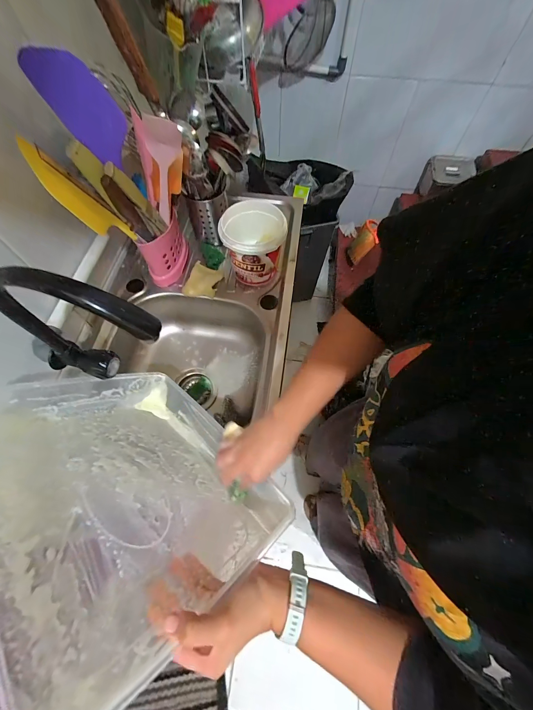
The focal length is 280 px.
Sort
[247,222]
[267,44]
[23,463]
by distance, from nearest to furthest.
[23,463], [247,222], [267,44]

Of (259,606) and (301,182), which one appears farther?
(301,182)

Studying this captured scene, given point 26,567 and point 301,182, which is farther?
point 301,182

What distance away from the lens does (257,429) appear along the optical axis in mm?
386

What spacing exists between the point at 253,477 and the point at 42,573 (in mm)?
231

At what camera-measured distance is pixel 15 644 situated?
231 mm

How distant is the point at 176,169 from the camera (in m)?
0.47

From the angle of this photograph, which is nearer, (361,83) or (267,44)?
(267,44)

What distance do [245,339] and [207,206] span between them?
29.5cm

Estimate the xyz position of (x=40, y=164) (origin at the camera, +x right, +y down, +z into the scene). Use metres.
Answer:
(-0.268, -0.226, 0.336)

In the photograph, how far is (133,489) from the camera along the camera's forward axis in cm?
37.0

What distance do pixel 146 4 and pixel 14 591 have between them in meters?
0.88

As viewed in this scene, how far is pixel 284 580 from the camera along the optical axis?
28.5cm

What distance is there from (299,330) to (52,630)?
135.2cm

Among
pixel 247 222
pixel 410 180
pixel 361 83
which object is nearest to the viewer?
pixel 247 222

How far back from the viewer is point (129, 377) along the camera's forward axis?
19.52 inches

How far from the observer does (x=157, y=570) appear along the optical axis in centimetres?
30.3

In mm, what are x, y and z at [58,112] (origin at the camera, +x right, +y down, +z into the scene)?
(-238, -279, 324)

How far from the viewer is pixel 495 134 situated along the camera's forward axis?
1.10m

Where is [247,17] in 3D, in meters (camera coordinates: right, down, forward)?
(-0.044, -0.797, 0.666)

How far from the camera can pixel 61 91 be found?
310 millimetres

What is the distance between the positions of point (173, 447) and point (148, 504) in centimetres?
11.3

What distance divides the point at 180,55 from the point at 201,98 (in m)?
0.19
